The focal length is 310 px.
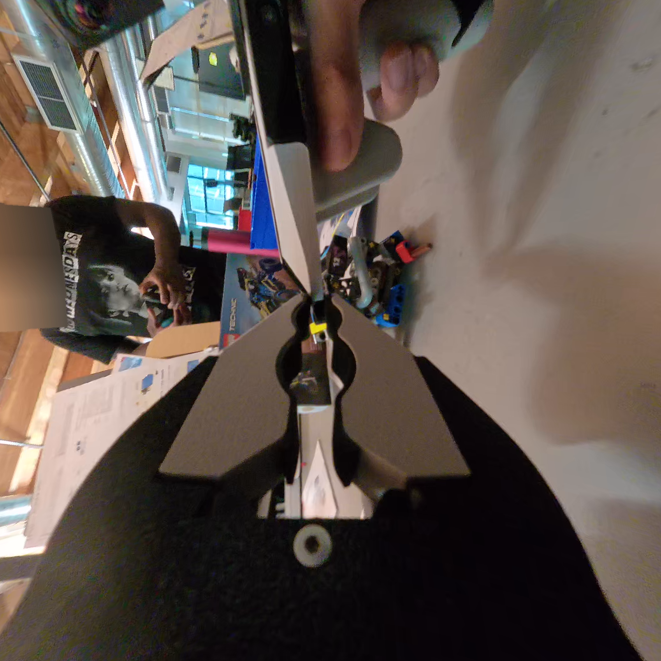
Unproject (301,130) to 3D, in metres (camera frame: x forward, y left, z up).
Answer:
(0.116, 0.011, 0.074)

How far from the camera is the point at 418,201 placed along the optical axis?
9.03 inches

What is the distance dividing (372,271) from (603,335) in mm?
150

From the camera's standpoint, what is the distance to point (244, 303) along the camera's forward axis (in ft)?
1.42

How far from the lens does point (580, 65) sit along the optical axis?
0.12 metres

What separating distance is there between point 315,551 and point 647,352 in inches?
4.51

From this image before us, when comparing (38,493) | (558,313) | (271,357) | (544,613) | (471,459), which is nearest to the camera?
(544,613)

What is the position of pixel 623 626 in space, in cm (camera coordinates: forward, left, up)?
(10.3, -9.1, -9.2)

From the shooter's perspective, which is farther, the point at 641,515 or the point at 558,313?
the point at 558,313

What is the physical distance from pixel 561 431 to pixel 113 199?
1.11 m

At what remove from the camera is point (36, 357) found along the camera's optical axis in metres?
3.73

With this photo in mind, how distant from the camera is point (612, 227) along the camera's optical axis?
112 mm

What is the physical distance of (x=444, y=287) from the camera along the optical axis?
19.6 centimetres

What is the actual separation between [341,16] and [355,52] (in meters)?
0.01

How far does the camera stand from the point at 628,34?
0.11m

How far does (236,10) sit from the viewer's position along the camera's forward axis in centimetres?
11.6

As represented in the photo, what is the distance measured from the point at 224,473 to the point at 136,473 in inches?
0.71

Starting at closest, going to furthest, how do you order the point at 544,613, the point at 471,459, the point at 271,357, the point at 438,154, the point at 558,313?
1. the point at 544,613
2. the point at 471,459
3. the point at 271,357
4. the point at 558,313
5. the point at 438,154

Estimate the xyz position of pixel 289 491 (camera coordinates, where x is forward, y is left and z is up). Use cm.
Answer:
(61.2, 8.3, -31.5)

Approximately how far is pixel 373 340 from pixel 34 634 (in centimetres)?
9.2

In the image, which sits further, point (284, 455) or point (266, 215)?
point (266, 215)

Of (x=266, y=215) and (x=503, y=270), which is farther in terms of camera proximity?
(x=266, y=215)

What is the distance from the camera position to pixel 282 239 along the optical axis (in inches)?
5.40
